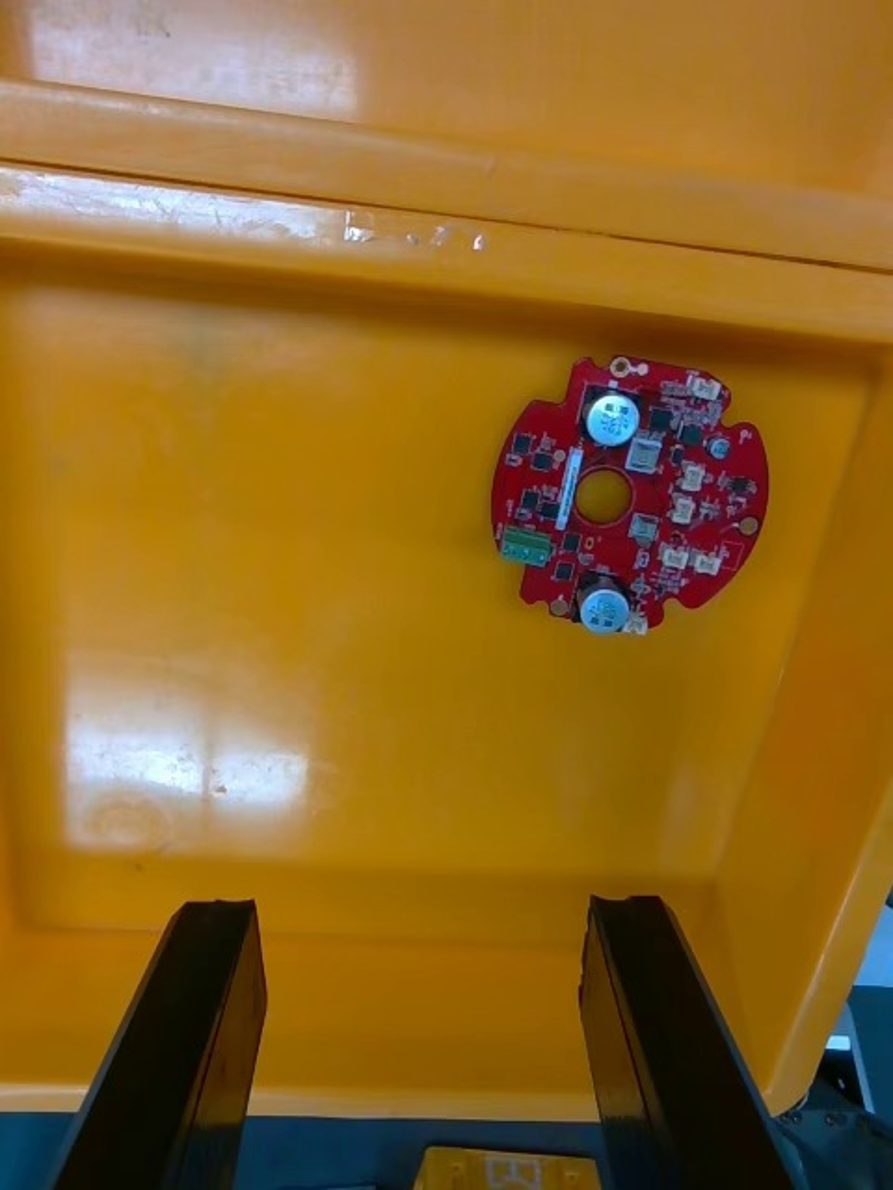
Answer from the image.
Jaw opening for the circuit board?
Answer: 9.2 cm
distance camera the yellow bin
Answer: 23.2 cm
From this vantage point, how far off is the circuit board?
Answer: 24.3 cm
